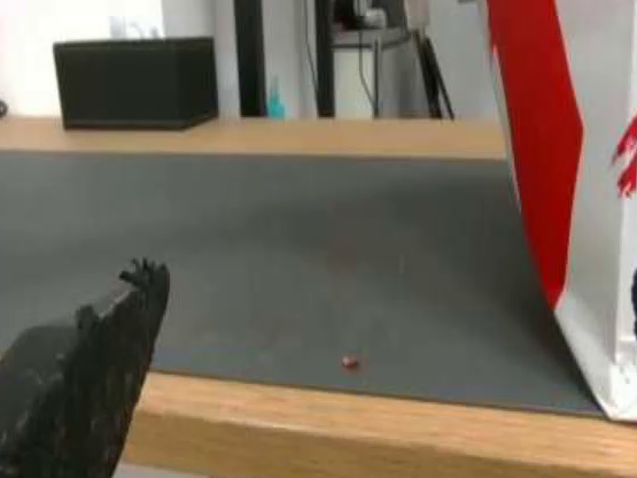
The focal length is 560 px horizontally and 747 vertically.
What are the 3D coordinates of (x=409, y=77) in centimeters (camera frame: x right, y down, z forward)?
(47.3, -62.4, 290.3)

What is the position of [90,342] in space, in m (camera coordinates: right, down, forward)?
(-0.038, 0.013, 0.097)

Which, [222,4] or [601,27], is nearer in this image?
[601,27]

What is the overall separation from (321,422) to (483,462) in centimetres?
7.2

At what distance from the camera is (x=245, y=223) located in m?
0.468

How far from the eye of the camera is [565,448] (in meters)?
0.223

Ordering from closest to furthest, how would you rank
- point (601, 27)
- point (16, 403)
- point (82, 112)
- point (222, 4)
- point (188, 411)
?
point (16, 403) < point (601, 27) < point (188, 411) < point (82, 112) < point (222, 4)

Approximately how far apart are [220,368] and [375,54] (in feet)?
6.419

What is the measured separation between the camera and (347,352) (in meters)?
0.290

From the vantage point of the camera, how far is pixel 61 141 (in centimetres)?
81.0

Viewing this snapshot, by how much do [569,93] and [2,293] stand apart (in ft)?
1.159

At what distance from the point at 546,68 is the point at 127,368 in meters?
0.200

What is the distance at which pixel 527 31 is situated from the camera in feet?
0.801

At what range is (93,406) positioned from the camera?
0.316 ft

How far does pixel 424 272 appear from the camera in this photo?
14.33 inches

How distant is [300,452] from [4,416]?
0.592 ft

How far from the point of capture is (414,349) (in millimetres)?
287

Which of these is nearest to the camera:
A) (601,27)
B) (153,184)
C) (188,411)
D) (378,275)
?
(601,27)

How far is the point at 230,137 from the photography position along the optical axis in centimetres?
78.3

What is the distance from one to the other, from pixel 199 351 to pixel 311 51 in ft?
4.521

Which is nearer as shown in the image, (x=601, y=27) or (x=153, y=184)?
(x=601, y=27)

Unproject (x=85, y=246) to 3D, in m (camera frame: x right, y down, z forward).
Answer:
(-0.178, 0.005, 0.443)
